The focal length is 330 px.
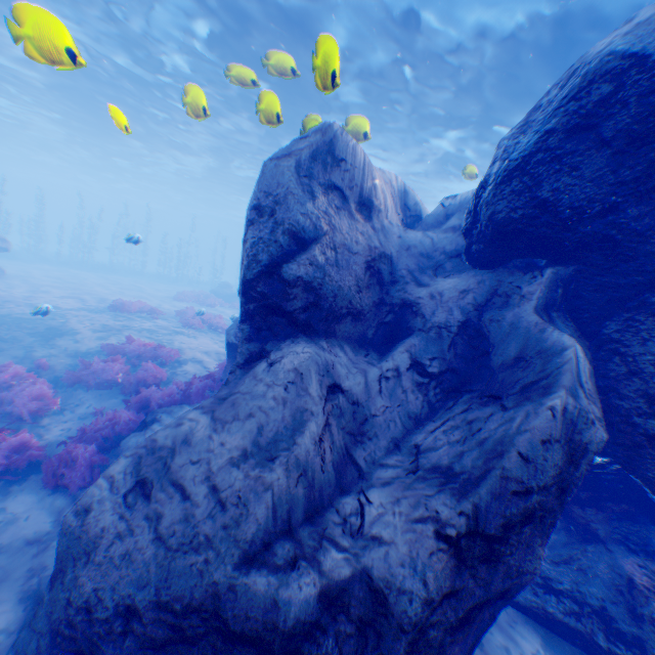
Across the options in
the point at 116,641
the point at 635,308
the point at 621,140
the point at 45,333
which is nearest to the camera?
the point at 116,641

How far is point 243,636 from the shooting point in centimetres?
348

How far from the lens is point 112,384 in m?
10.2

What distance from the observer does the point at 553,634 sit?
5.10 meters

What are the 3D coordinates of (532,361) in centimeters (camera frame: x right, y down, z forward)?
(281, 47, 449)

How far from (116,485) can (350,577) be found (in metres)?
3.16

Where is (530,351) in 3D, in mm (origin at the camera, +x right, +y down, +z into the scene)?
(2869, 340, 4625)

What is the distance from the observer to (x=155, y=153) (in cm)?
3195

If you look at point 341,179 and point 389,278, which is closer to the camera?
point 341,179

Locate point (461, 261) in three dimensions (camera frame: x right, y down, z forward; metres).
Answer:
(2.63, -1.30, 6.46)

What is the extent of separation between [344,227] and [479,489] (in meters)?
4.38

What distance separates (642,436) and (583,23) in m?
12.3

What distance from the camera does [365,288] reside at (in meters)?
5.89

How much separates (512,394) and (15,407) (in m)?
11.4

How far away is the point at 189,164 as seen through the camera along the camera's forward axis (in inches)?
1318

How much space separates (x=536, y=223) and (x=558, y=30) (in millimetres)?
10163

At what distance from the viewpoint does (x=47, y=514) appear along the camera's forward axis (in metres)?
5.99

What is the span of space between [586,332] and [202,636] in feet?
21.7

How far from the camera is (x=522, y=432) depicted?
3727 mm

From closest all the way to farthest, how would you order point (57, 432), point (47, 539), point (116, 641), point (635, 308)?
point (116, 641) < point (635, 308) < point (47, 539) < point (57, 432)

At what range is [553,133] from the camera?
445 cm

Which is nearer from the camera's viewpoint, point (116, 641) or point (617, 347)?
point (116, 641)

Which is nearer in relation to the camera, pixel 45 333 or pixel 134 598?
pixel 134 598
